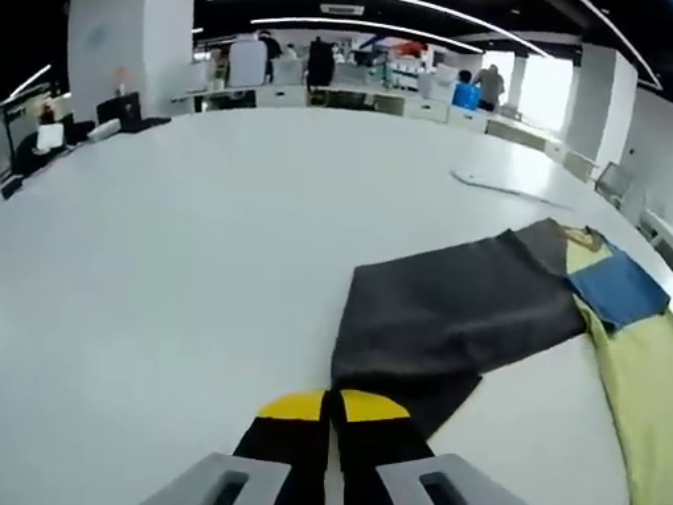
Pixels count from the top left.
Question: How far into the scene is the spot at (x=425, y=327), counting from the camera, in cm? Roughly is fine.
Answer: 17 cm

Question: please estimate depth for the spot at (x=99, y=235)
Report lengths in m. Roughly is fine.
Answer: 0.24 m

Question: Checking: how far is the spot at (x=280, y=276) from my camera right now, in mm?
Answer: 210 mm

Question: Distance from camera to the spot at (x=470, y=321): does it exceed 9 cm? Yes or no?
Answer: Yes

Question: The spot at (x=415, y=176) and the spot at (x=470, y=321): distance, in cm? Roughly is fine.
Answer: 29 cm

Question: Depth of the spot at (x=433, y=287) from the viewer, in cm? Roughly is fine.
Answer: 20 cm

